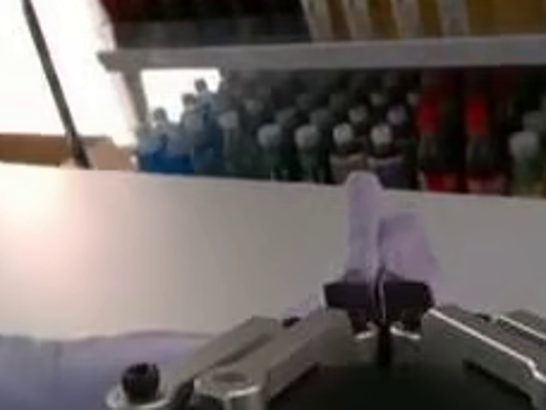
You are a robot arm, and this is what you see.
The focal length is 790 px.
How far does the spot at pixel column 477, row 20 lie from the point of view of this shot? Reply in plain English.
About 38 in from the camera.
The spot at pixel column 173, row 49 — depth? Reply in plain English.
The spot at pixel column 173, row 49 sits about 50 in away.
distance camera the spot at pixel column 348, row 101
Reply in plain English.
About 51 in from the camera.
The spot at pixel column 444, row 29 or the spot at pixel column 465, row 73, farther from camera? Reply in plain English.
The spot at pixel column 465, row 73 lies farther out.
How far is the spot at pixel column 415, row 29 from where the picture was taken? Reply in plain English.
It's about 40 in away.
depth from camera for the spot at pixel column 465, row 37
Reply in plain English.
Around 39 in.
Give an estimate of the distance between the spot at pixel column 415, row 29 and the spot at pixel column 465, row 37. Reply in plain English.
~3 in
